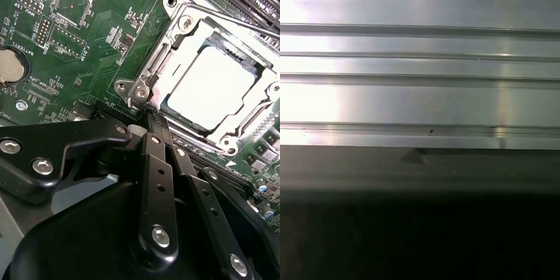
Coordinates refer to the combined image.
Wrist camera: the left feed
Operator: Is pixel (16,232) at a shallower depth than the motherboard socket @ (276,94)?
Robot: Yes.
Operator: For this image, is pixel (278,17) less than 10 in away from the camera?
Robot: Yes.
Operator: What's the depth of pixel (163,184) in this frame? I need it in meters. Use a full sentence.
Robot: The camera is separated from pixel (163,184) by 0.087 m.
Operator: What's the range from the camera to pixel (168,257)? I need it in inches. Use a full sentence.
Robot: Pixel (168,257) has a depth from the camera of 2.4 in.
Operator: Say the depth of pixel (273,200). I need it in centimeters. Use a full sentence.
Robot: Looking through the camera, pixel (273,200) is about 20.1 cm away.
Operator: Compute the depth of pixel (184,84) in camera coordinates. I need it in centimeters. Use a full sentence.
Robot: Pixel (184,84) sits 14.1 cm from the camera.
